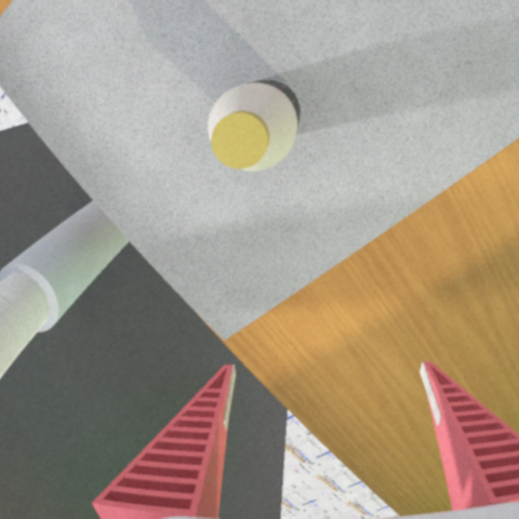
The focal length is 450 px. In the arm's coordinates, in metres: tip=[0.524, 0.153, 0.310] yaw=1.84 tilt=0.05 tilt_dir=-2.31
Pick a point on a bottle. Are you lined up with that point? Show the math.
Bottle: pixel (249, 130)
Spot straight below the gripper: (317, 173)
Offset right in the picture ≈ -0.038 m
Offset up in the picture ≈ 0.064 m
Picture right, in the arm's axes = (cos(yaw), sin(yaw)) = (cos(1.84), sin(1.84)) = (-0.266, 0.964)
Picture up, in the arm's axes = (-sin(yaw), cos(yaw)) = (-0.964, -0.266)
Move = offset right · picture right + offset up · picture up = -0.038 · (-0.266, 0.964) + 0.064 · (-0.964, -0.266) = (-0.052, -0.054) m
Goal = tip + move = (0.524, 0.153) + (-0.052, -0.054) = (0.472, 0.099) m
Length of the move = √((-0.052)² + (-0.054)²) = 0.075 m
Lined up (within 0.02 m)? 0.075 ≥ 0.02, so no
